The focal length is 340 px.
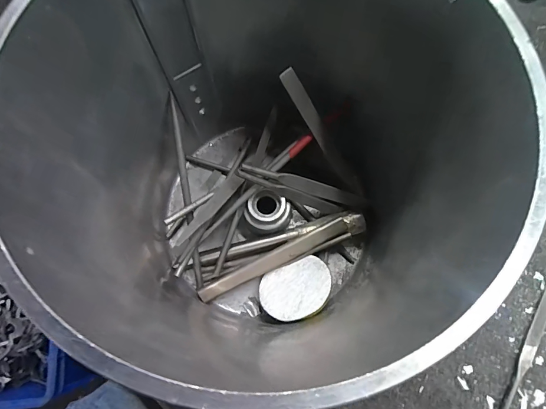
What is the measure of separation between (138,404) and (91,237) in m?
0.278

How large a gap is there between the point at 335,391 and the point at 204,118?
20.9 cm

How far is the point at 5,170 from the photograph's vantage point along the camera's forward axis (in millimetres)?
110

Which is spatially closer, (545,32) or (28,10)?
(28,10)

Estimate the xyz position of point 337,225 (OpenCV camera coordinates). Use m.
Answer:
(0.044, 0.014, 0.232)

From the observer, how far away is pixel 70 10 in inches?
5.19

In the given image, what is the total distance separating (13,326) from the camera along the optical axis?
0.721 metres

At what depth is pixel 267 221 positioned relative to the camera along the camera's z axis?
0.759 feet

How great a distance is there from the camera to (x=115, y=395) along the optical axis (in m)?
0.346

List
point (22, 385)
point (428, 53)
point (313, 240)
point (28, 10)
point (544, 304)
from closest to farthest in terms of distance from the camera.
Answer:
1. point (28, 10)
2. point (428, 53)
3. point (313, 240)
4. point (544, 304)
5. point (22, 385)

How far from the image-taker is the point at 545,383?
0.244m

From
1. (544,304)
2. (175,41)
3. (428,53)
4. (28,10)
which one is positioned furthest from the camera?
(544,304)

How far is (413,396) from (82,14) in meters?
0.297

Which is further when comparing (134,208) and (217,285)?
(217,285)

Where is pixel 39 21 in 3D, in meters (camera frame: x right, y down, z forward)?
(-0.084, -0.066, 0.122)

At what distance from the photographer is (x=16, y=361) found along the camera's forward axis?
2.473 feet

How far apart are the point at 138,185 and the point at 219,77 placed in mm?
88

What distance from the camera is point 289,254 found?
233 millimetres

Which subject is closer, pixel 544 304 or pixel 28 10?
pixel 28 10

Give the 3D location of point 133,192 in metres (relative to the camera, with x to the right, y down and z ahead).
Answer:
(-0.087, -0.008, 0.212)

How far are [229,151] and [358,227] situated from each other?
0.118 metres

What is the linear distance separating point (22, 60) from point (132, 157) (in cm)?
8.7

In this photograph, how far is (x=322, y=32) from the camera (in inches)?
7.46
